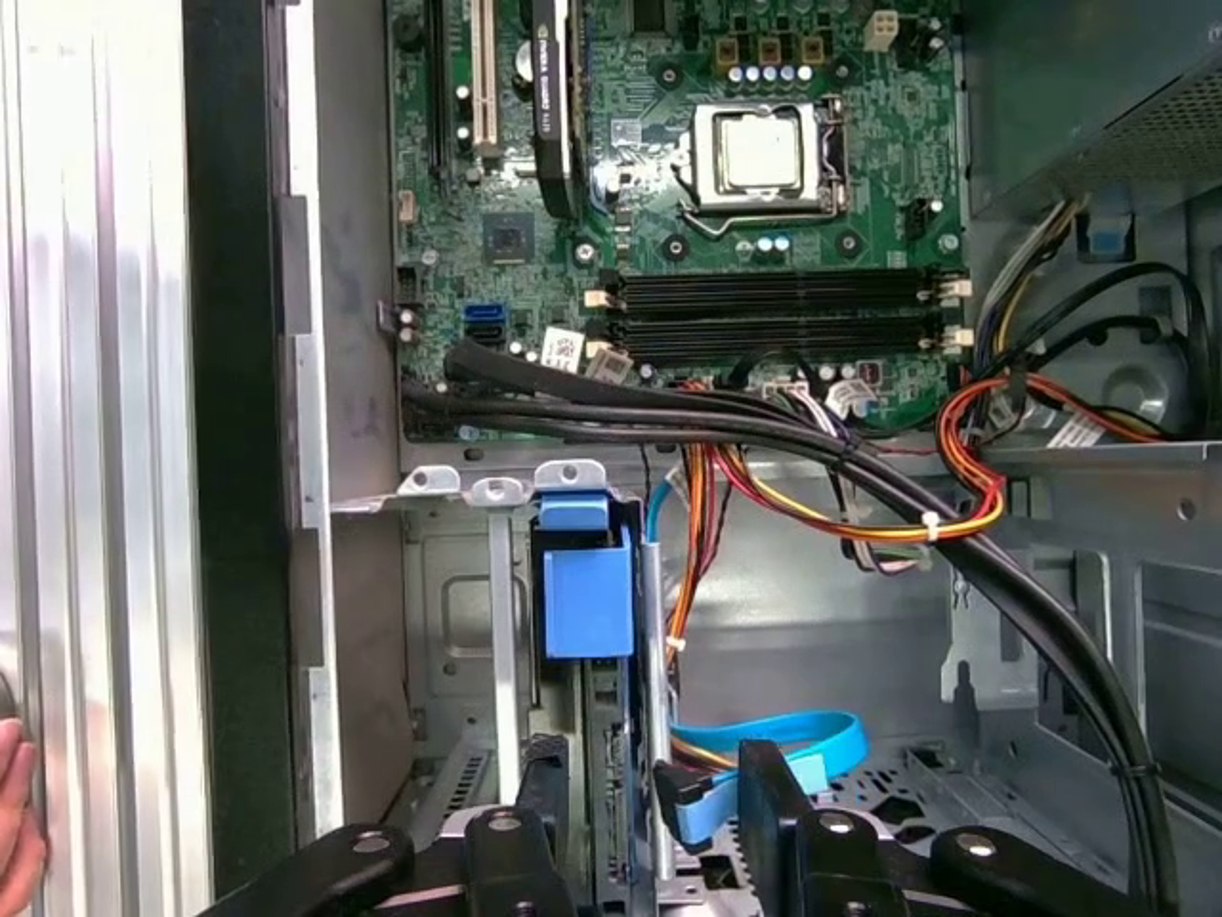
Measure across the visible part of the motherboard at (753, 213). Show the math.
Actual size ~ 24.2 cm
Edges: (396, 213), (959, 213)
Size in the image = 959 - 396 = 563 px
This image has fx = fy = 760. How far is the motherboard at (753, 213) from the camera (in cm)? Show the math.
Depth = focal length * actual size / size in the image = 760 * 24.2 / 563 = 32.7 cm
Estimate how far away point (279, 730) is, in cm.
16.6
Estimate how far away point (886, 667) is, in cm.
34.0
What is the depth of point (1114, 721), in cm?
20.9
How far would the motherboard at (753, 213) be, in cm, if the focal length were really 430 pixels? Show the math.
Depth = focal length * actual size / size in the image = 430 * 24.2 / 563 = 18.5 cm
